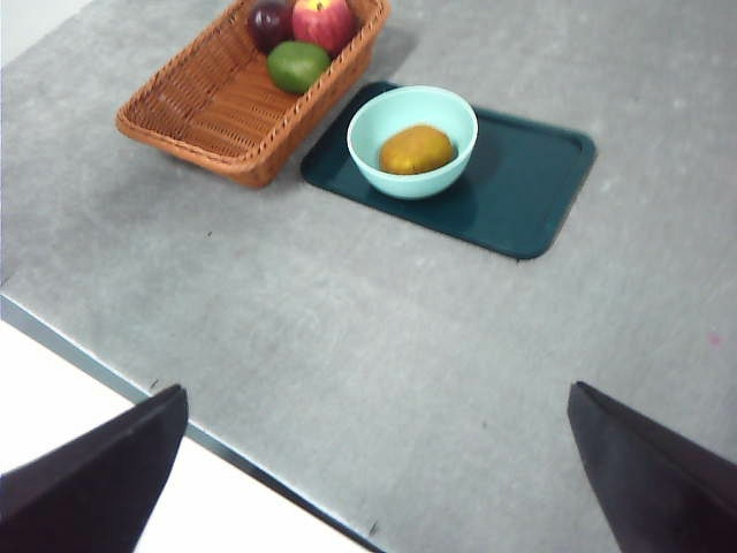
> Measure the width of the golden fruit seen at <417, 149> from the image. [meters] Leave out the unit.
0.070
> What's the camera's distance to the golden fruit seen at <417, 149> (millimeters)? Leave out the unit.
474
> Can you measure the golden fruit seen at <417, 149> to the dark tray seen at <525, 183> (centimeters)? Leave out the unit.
11.1
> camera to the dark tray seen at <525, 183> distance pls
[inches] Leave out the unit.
19.6
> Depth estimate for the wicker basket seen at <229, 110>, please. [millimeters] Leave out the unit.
608
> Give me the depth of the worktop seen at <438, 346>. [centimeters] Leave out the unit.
42.5
